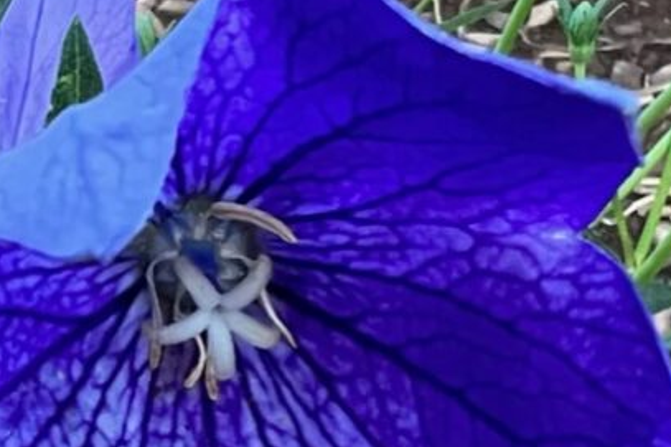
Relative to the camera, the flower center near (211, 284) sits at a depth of 19.8 cm.
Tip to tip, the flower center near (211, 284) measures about 1.5 cm.
